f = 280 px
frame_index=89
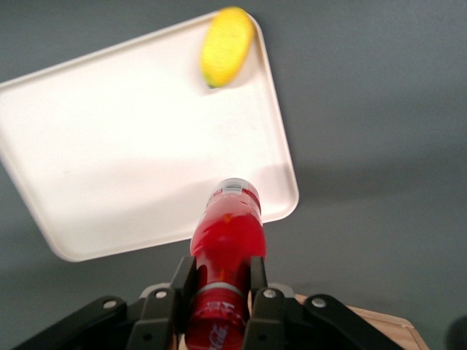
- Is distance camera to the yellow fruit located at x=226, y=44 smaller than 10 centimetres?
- nope
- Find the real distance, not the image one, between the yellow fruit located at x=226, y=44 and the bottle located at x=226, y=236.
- 20.9 centimetres
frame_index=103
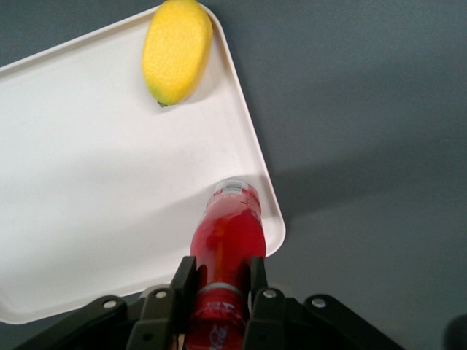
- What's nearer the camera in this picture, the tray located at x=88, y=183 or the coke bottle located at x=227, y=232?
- the coke bottle
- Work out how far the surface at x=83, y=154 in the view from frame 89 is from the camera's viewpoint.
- 39.0 centimetres
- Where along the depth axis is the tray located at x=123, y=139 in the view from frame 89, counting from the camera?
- 37.9 centimetres
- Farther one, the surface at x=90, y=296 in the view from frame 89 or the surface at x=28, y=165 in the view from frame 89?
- the surface at x=90, y=296 in the view from frame 89
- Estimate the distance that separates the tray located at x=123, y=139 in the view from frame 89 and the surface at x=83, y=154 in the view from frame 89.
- 6.4 centimetres
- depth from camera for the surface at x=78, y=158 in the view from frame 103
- 28.9 centimetres
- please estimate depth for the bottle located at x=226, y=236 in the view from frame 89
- 17.3 centimetres
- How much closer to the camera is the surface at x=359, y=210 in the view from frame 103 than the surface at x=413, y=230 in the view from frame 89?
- 8.3 centimetres
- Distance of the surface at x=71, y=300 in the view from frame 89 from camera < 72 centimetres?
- yep
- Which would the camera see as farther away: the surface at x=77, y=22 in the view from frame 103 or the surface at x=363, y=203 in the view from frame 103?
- the surface at x=363, y=203 in the view from frame 103
